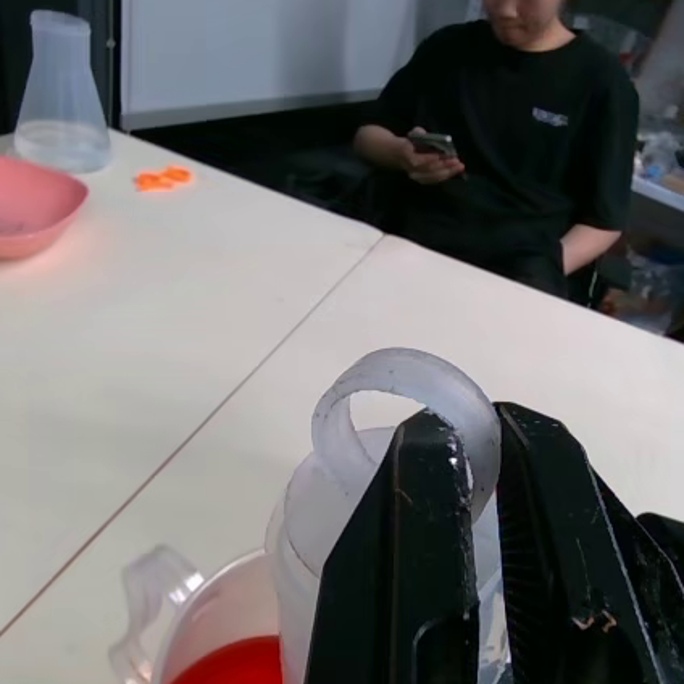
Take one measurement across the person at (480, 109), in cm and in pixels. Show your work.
True span: about 50.3 cm
Opposite edges: (392, 76), (631, 166)
Apparent span = sqrt((631 - 392)^2 + (166 - 76)^2) = 255 px
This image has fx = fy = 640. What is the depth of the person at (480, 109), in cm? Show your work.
Distance = focal length * true span / apparent span = 640 * 50.3 / 255 = 126.2 cm
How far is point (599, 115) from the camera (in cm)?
113.7
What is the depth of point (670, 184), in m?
1.469
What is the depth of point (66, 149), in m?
0.617
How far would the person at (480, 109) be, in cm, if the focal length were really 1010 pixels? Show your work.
Distance = focal length * true span / apparent span = 1010 * 50.3 / 255 = 199.2 cm
